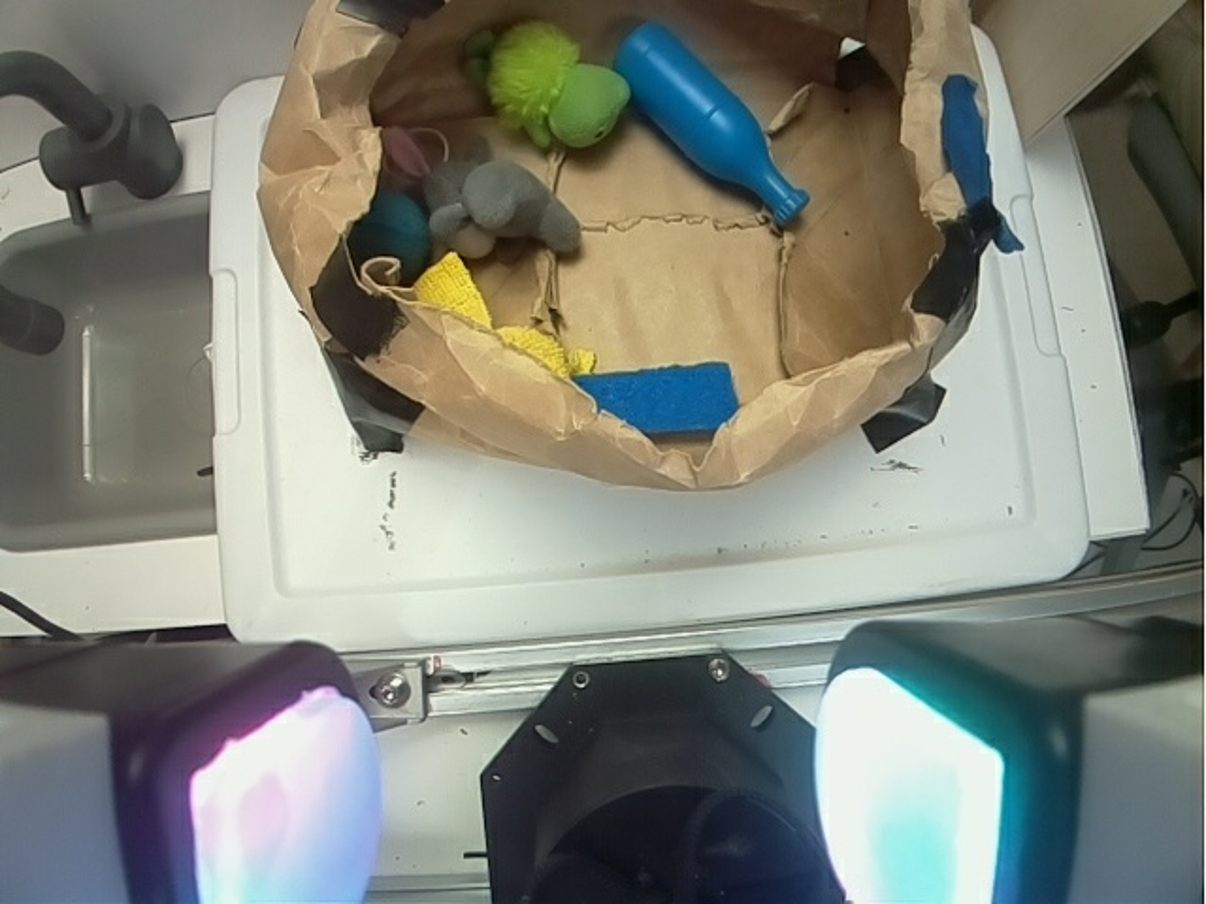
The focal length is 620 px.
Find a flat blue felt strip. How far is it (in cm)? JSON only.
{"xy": [658, 396], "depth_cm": 26.5}
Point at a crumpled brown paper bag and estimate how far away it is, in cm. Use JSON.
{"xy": [624, 441], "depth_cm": 15.6}
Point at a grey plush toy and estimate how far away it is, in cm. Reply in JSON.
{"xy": [494, 198], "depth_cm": 24.0}
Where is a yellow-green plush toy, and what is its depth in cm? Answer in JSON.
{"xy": [547, 85], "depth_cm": 26.6}
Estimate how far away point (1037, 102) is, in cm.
27.5
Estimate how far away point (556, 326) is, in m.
0.29
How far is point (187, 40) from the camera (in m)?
0.28
